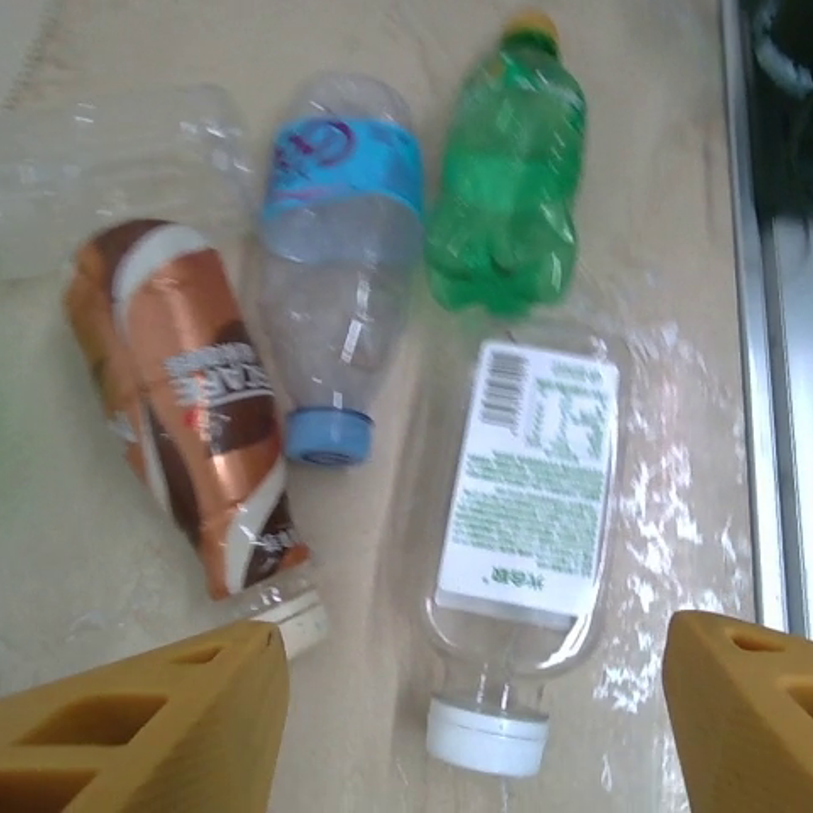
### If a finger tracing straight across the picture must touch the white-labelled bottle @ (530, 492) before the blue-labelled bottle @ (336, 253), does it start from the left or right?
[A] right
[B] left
A

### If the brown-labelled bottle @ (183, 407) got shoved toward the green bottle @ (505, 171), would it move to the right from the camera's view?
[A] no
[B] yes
B

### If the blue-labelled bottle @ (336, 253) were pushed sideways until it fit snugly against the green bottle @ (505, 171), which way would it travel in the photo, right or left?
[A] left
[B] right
B

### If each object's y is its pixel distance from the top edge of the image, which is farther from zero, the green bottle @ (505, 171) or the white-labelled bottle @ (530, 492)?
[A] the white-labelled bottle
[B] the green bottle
A

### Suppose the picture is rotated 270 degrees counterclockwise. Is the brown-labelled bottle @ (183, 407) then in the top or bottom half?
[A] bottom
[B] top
B

